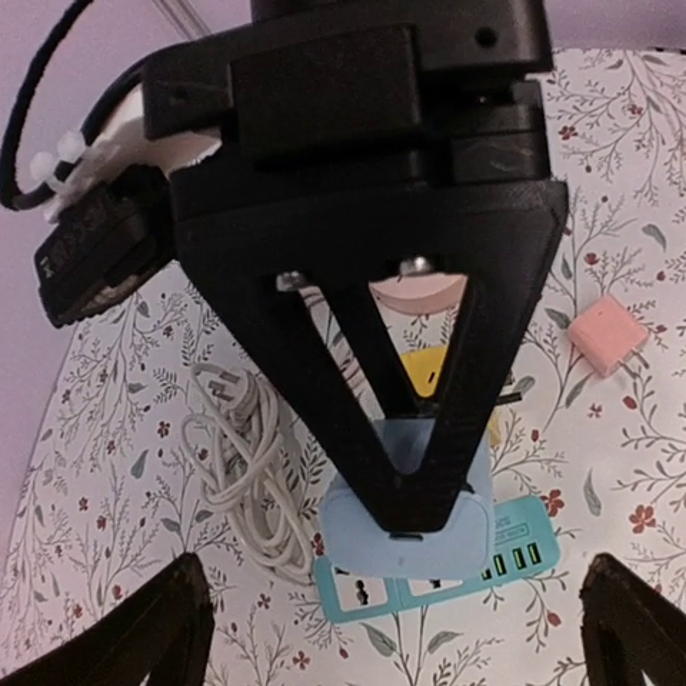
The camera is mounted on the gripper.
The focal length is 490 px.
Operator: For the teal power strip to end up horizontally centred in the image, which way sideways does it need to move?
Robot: left
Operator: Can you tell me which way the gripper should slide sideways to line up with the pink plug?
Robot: right
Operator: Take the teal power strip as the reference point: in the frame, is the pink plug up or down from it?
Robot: up
